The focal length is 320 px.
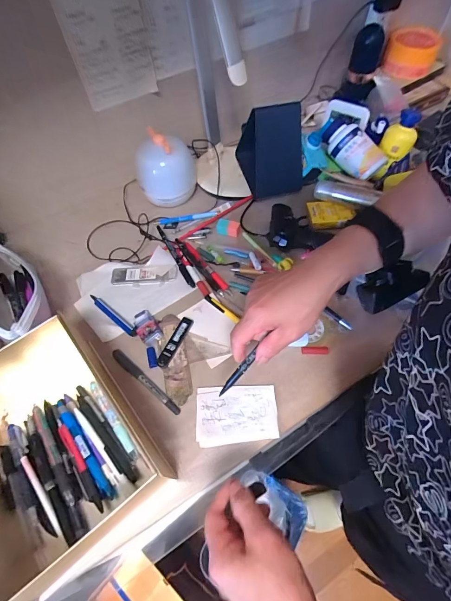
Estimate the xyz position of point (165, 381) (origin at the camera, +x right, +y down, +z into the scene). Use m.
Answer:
(-0.087, 0.117, 0.462)

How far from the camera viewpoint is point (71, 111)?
54.2 centimetres

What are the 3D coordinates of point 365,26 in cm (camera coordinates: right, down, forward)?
(29.4, -57.7, 67.1)

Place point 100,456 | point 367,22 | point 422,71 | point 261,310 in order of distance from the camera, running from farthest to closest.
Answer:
point 422,71, point 367,22, point 100,456, point 261,310

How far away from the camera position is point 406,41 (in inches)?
29.15

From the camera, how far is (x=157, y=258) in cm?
54.9

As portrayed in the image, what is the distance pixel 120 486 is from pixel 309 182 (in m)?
0.619

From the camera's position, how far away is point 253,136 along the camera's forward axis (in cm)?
60.6

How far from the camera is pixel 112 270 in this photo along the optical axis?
56.4cm

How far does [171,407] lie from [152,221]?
352mm

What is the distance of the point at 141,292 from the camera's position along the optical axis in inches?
21.28

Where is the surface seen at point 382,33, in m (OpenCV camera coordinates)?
(0.345, -0.589, 0.703)

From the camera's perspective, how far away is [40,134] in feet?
1.764

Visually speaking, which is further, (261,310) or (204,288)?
(204,288)

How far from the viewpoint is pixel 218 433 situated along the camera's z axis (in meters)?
0.413

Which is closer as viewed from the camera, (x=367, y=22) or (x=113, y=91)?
(x=113, y=91)

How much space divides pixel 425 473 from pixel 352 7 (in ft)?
2.763

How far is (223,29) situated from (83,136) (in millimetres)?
311

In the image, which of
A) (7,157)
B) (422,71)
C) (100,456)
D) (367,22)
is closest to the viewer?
(100,456)

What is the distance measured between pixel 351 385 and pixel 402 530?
0.586 feet

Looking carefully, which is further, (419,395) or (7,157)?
(7,157)

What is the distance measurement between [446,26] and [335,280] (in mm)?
838

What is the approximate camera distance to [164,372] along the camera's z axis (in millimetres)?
468
